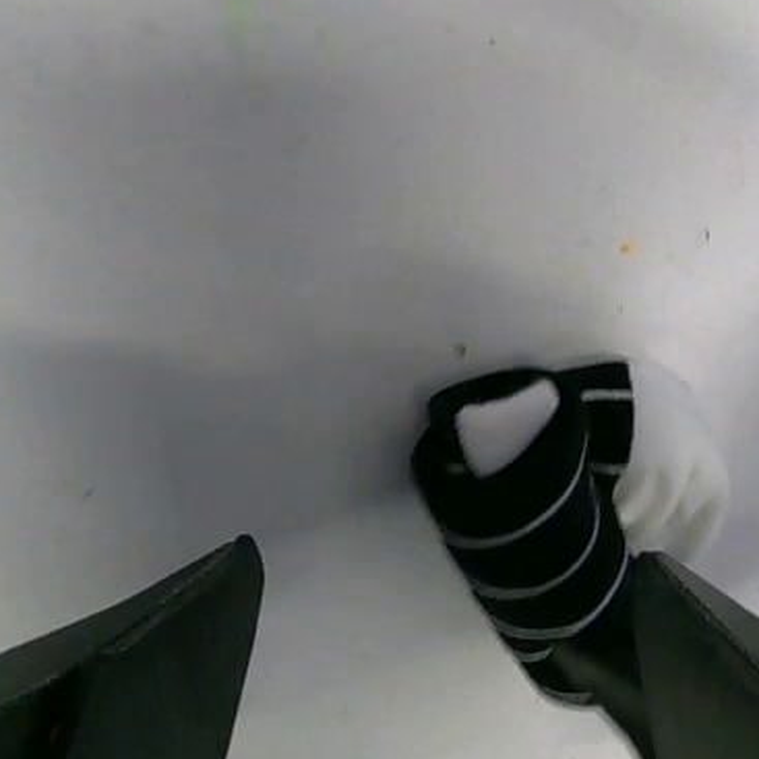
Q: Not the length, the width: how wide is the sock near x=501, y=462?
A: approx. 3.6 centimeters
